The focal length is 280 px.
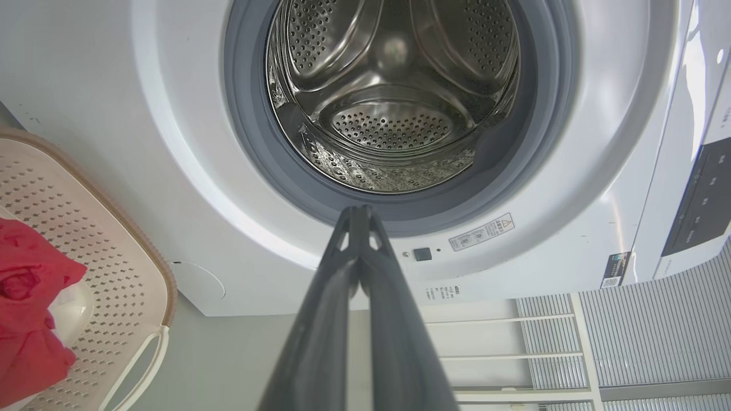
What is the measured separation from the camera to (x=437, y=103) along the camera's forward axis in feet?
2.269

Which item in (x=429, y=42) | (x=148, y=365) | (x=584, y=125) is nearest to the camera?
(x=584, y=125)

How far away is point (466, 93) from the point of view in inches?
25.99

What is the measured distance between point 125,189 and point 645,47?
573mm

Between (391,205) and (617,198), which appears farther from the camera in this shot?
(391,205)

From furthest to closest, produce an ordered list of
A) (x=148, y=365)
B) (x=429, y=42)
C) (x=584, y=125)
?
(x=429, y=42) > (x=148, y=365) > (x=584, y=125)

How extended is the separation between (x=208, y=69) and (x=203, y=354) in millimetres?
536

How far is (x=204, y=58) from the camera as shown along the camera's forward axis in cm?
27.5

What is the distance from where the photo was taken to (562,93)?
0.803ft

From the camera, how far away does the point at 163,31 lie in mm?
262

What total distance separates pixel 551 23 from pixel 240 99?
29.1 centimetres

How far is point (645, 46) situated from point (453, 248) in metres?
0.265

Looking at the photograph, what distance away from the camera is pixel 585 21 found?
21.4 cm

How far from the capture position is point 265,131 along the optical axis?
0.331 meters

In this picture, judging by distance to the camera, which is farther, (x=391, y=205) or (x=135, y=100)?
(x=391, y=205)

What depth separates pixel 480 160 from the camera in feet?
1.135

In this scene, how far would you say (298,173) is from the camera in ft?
1.211

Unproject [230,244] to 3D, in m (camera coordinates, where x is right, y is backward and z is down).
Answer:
(-0.185, -0.393, 0.067)

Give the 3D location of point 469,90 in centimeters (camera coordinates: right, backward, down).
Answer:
(24.8, -65.6, -24.8)

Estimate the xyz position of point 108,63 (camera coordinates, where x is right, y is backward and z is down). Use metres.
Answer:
(-0.253, -0.269, -0.132)

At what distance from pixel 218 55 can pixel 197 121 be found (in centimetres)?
8.2

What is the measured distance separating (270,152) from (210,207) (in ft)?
0.372

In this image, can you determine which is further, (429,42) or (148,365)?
(429,42)
